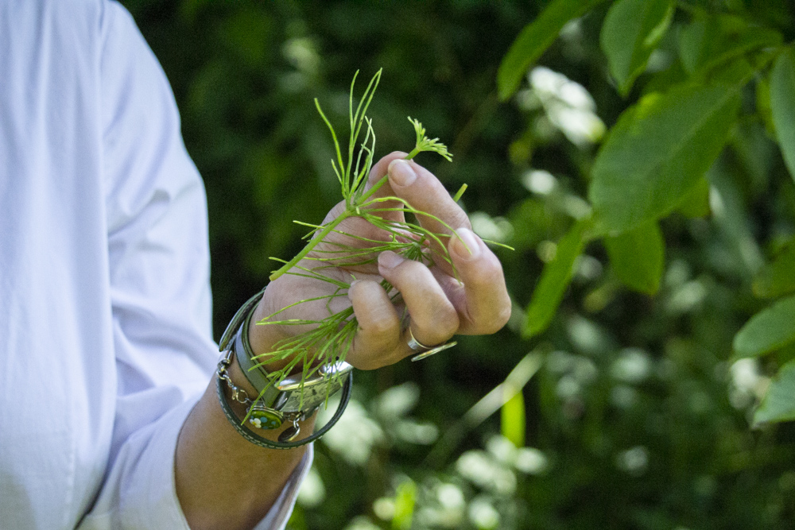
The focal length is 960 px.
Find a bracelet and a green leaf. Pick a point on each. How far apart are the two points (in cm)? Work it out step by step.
Bracelet: at (273, 391), depth ≈ 38.0 cm
Green leaf: at (660, 152), depth ≈ 39.3 cm
Difference across the image ≈ 18.4 cm
Depth difference = 39.3 - 38.0 = 1.3 cm
Total distance = sqrt(difference across the image^2 + depth difference^2) = sqrt(18.4^2 + 1.3^2) = 18.4 cm
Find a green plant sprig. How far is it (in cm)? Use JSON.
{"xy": [365, 208], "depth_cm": 34.9}
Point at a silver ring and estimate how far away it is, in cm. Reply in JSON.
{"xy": [425, 349], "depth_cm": 34.0}
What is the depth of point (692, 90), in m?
0.40
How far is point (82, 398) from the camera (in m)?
0.42
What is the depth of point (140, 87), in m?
0.48
